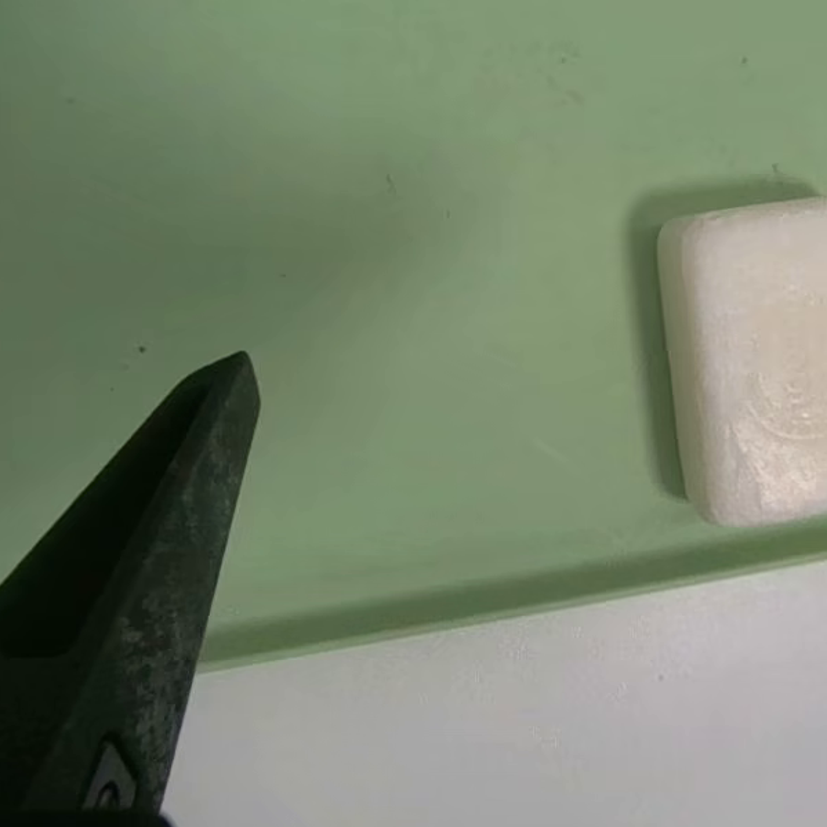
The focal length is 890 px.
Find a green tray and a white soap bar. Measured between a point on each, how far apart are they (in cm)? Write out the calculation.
Green tray: pixel (104, 145), depth ≈ 22.6 cm
White soap bar: pixel (777, 297), depth ≈ 23.5 cm
Offset across the image ≈ 17.8 cm
Depth offset = 23.5 - 22.6 = 0.9 cm
Distance = sqrt(offset across the image^2 + depth offset^2) = sqrt(17.8^2 + 0.9^2) = 17.8 cm
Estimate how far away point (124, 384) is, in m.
0.23
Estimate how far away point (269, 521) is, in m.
0.24
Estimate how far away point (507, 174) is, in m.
0.24
